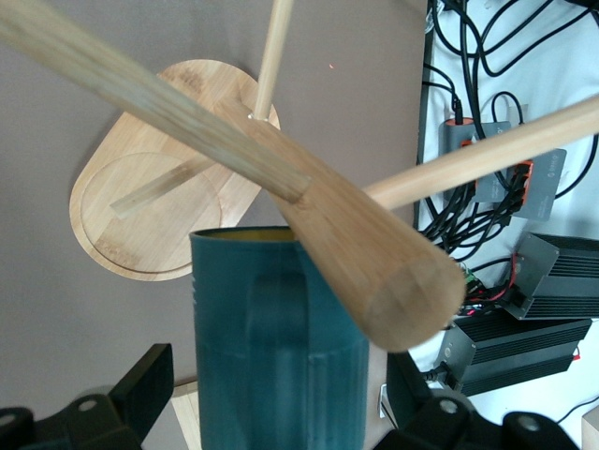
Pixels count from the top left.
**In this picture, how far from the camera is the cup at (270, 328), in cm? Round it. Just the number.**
11

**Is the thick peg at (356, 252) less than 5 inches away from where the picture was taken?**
yes

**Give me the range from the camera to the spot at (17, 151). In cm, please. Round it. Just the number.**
28

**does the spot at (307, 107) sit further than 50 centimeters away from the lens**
no

